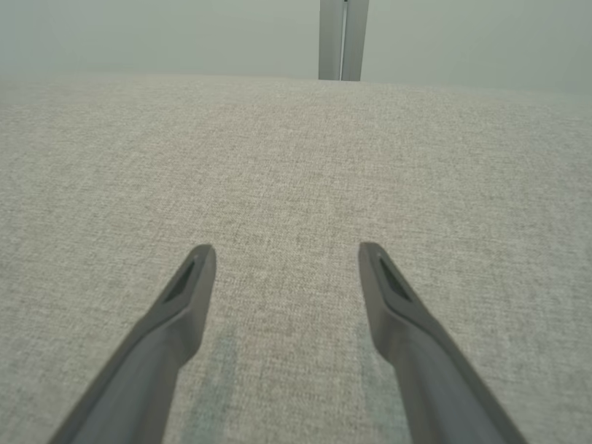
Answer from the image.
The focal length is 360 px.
Question: Which is closest to the camera between the spot at (402, 179) and the spot at (494, 291)?
Answer: the spot at (494, 291)

Question: Range to the spot at (212, 18)?
Answer: ~53.5 cm

Question: From the viewpoint of this shot, is the spot at (552, 143) under 12 cm away?
Answer: no

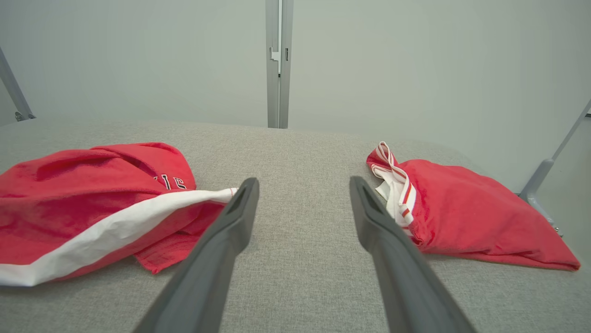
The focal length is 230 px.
Question: Which is closest to the camera between the spot at (315, 253) and the spot at (511, 50)?
Answer: the spot at (315, 253)

Question: Range to the spot at (500, 134)?
Answer: ~72.0 cm

Question: From the viewpoint of this shot, is the spot at (93, 121) under 100 cm away?
Answer: yes

